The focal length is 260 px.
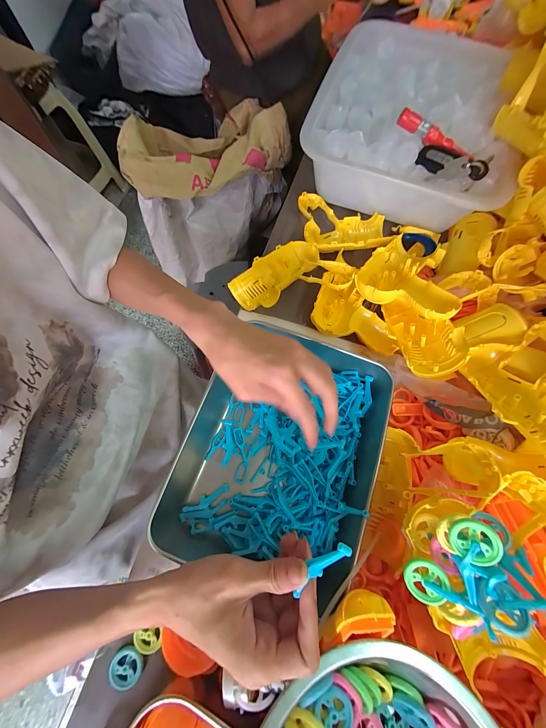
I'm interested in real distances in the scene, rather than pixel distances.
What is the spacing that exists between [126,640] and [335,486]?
0.25m

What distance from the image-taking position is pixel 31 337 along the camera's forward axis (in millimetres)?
241

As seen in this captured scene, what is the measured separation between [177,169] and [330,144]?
362 millimetres

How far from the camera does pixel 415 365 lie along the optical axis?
0.30 m

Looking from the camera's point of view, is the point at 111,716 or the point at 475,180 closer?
the point at 111,716

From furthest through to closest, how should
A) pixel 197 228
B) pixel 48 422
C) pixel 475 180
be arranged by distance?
pixel 197 228, pixel 475 180, pixel 48 422

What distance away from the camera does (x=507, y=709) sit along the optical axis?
218mm

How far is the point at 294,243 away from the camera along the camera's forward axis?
0.38 meters

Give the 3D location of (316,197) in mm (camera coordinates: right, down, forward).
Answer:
(71, -272, 423)

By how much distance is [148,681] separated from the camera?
9.60 inches

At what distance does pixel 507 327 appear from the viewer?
287 mm

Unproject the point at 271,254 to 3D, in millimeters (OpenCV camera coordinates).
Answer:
(-3, -161, 379)

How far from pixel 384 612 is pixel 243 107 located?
41.38 inches

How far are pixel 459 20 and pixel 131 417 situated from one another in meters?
1.04

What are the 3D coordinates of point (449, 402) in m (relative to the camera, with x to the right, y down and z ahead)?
(0.195, 0.043, 0.286)

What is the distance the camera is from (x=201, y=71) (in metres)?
1.11

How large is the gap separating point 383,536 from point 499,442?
0.485 feet

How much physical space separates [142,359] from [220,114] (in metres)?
0.89

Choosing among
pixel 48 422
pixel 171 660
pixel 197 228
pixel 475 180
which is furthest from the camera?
pixel 197 228

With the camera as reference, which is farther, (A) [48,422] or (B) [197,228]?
(B) [197,228]

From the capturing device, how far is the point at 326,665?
178 mm

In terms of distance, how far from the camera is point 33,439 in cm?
28.8

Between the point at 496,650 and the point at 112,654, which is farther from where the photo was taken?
the point at 112,654
